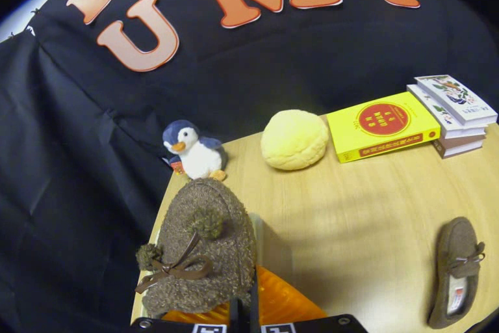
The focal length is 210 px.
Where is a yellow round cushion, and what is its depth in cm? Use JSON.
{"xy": [295, 138], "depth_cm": 44.0}
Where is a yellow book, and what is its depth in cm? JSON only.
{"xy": [382, 125], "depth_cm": 40.6}
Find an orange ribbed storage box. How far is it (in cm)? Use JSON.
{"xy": [288, 306], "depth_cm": 8.8}
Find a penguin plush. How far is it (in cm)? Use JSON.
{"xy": [193, 151], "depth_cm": 56.8}
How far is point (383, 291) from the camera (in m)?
0.251
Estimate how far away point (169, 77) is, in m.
0.635
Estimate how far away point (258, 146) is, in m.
0.631
